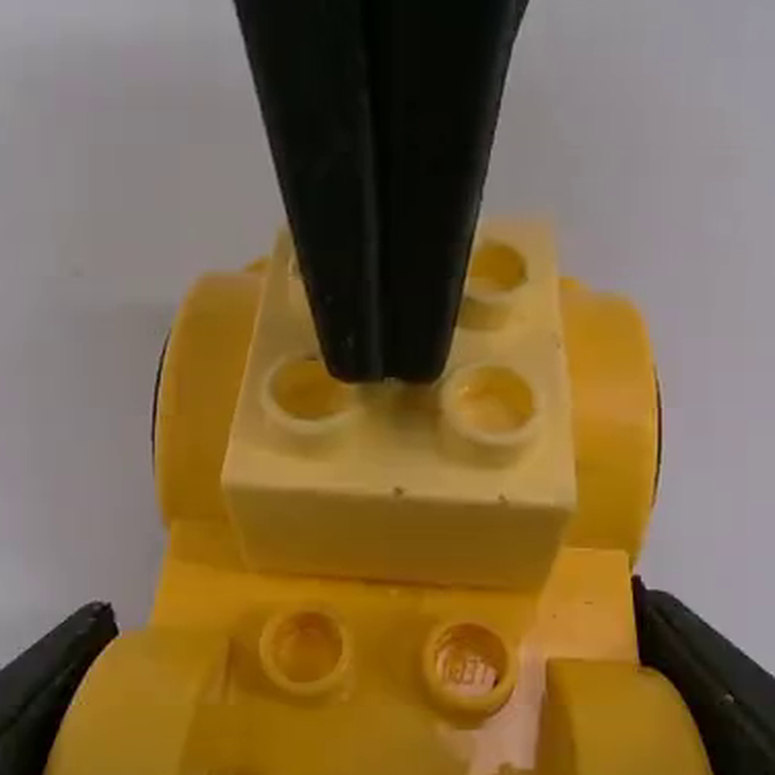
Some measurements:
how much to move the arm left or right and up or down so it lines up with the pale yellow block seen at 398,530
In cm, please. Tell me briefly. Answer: The move is 0.2 centimetres right and 2.5 centimetres up.
